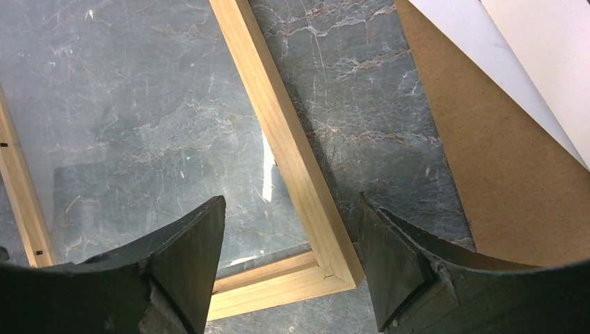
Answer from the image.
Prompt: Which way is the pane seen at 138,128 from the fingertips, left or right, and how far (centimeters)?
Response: For the pane seen at 138,128: 11.7 cm to the left.

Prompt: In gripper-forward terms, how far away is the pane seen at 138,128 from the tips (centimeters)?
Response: Still 8.7 cm.

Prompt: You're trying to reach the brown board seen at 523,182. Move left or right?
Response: Hmm, right.

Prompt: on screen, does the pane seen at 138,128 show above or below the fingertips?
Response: The pane seen at 138,128 appears above the fingertips in the photo.

